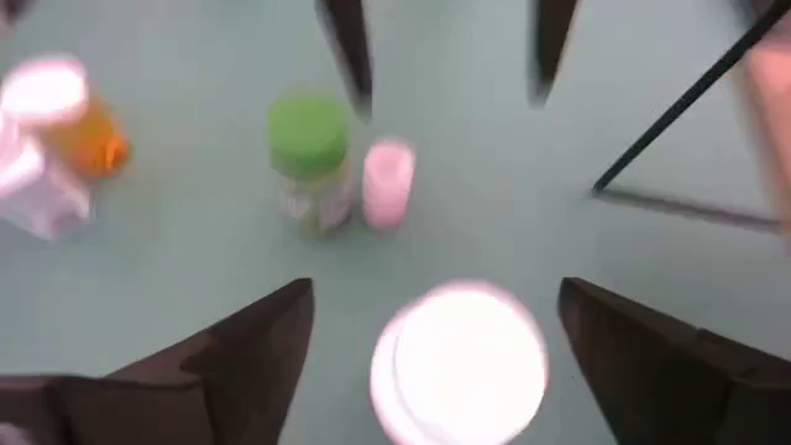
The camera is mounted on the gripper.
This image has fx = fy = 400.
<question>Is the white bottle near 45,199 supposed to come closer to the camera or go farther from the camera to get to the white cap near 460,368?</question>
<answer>Closer.</answer>
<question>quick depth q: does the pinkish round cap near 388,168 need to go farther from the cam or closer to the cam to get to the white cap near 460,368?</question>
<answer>Closer.</answer>
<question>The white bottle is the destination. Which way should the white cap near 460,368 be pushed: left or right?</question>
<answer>Left.</answer>
